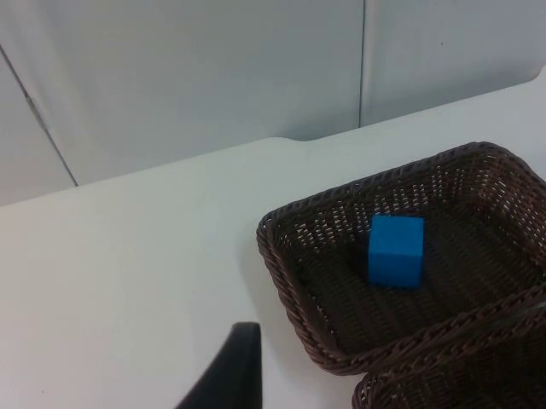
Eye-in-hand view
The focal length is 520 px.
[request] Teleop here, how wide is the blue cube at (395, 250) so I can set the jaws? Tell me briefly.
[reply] 4.9 cm, roughly.
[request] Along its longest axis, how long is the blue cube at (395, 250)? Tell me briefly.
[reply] Approximately 6.8 cm.
